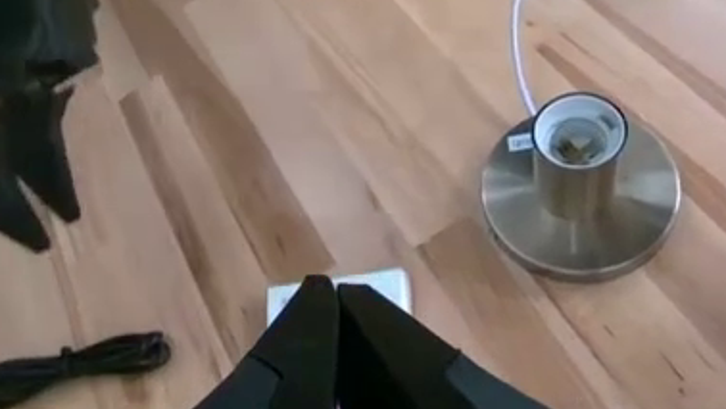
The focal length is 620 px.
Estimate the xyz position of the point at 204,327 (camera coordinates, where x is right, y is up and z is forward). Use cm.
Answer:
(-10.3, -8.0, 39.7)

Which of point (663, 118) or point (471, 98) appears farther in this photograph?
point (471, 98)

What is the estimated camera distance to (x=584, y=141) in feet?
1.03

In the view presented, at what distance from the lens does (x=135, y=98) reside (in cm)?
50.2

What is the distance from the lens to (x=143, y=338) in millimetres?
388

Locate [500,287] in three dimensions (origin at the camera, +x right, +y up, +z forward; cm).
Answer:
(7.4, -4.5, 35.8)

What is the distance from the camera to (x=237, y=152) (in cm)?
44.9

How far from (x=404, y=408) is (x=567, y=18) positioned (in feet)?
1.30

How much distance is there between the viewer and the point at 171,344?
1.306 ft

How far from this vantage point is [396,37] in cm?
45.1

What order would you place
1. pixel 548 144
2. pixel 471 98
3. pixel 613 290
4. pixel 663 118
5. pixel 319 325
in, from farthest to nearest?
pixel 471 98 > pixel 663 118 > pixel 613 290 > pixel 548 144 > pixel 319 325

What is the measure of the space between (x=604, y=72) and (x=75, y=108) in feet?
1.36

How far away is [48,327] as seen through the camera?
0.43m

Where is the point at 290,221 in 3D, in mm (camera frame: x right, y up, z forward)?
(-49, -11, 412)

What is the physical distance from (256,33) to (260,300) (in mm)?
222

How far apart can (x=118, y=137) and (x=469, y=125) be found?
27.9 centimetres

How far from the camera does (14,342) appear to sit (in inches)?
17.06

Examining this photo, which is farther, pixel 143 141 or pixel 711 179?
pixel 143 141

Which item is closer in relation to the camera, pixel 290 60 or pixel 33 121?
pixel 33 121

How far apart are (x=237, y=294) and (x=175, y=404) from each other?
0.08 metres

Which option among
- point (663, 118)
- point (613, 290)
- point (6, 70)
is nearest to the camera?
point (6, 70)

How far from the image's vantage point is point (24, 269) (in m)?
0.46

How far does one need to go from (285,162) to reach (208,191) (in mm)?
61
